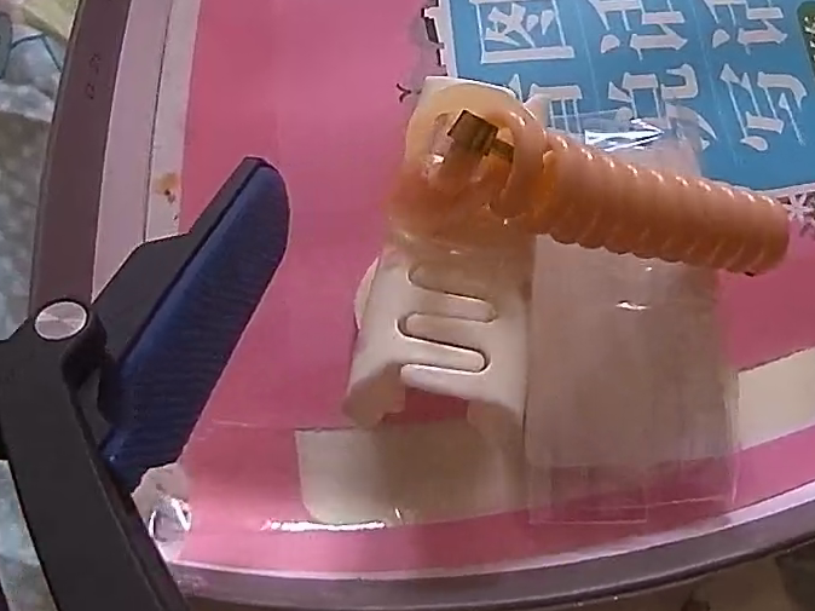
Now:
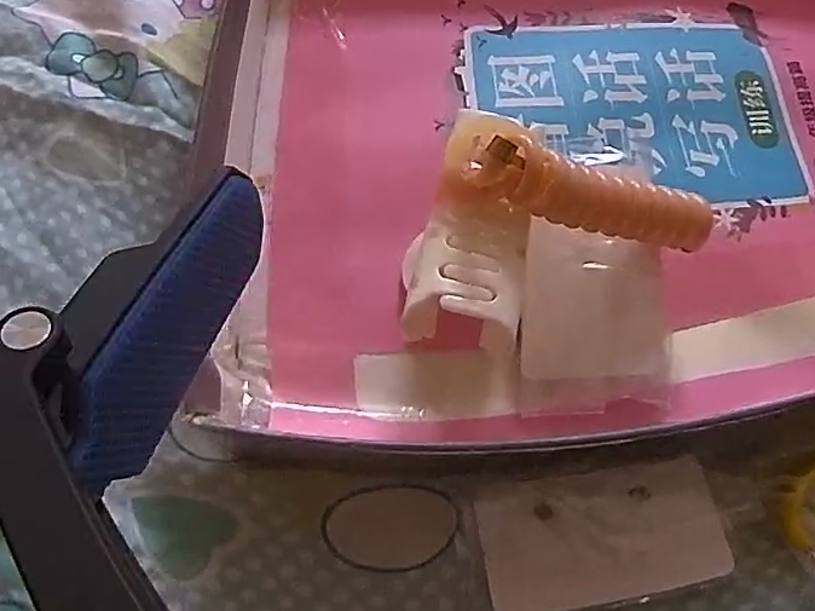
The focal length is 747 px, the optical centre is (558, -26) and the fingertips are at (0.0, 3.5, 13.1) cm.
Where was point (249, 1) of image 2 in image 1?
out of view
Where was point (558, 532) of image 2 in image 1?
out of view
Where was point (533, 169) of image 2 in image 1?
[527, 163]
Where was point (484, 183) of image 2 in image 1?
[453, 187]
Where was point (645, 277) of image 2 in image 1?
[698, 317]
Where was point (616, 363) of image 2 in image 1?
[662, 445]
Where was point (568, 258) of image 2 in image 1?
[590, 293]
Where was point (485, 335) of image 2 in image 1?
[474, 416]
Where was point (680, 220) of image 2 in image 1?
[746, 234]
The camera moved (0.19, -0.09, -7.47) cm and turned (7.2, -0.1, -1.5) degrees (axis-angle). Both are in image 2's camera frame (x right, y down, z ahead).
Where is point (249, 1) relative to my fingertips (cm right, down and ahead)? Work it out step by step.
In image 1: out of view, so can't triangulate
Estimated depth ≈ 24.7 cm
Right of the camera ≈ -10.9 cm
Down from the camera ≈ 1.0 cm
From the fingertips = (right, down, depth) − fingertips = (-10.9, 1.0, 24.7) − (0.0, 3.5, 13.1) = (-10.9, -2.5, 11.6) cm
Between the fingers? no
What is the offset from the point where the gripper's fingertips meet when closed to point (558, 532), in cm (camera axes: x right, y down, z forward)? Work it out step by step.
In image 1: out of view, so can't triangulate
Estimated depth ≈ 15.5 cm
Right of the camera ≈ 0.0 cm
Down from the camera ≈ 14.6 cm
From the fingertips = (right, down, depth) − fingertips = (0.0, 14.6, 15.5) − (0.0, 3.5, 13.1) = (0.0, 11.1, 2.4) cm
Between the fingers? no
